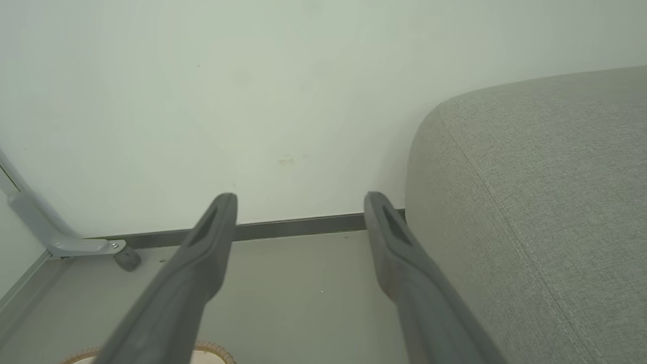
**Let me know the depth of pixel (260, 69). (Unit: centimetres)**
54.6 centimetres

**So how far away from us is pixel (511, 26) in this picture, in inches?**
19.3 inches

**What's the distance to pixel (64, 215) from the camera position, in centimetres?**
75.1 centimetres

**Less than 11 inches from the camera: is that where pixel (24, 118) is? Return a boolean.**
false

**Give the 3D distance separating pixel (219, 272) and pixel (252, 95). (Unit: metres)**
0.525 metres

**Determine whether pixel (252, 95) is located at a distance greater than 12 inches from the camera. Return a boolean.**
true

